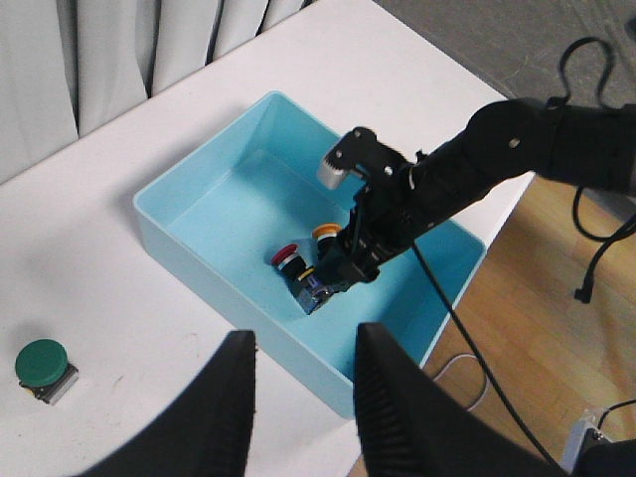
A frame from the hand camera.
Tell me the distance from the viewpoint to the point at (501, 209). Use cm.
74.0 cm

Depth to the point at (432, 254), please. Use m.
0.605 m

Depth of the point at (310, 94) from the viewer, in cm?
74.5 cm

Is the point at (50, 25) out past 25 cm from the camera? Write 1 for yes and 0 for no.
1

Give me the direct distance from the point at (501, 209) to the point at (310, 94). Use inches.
13.3 in

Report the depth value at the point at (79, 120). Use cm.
57.5 cm

